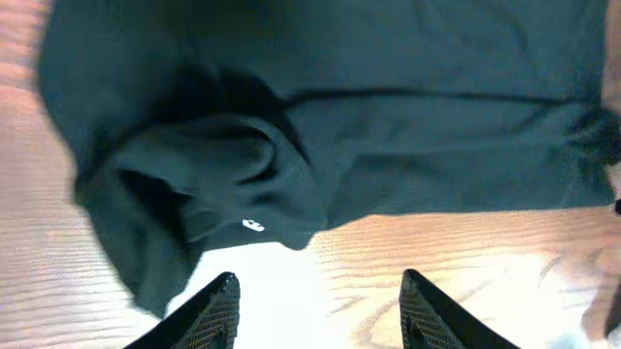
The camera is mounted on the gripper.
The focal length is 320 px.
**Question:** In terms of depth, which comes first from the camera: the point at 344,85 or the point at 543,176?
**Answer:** The point at 344,85.

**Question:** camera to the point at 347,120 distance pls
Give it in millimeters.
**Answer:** 281 mm.

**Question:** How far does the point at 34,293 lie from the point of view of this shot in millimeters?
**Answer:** 222 mm.

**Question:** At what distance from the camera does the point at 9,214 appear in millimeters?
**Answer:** 212 mm.

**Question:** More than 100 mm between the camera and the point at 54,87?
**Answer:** Yes.

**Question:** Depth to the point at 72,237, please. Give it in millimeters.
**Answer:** 225 mm.

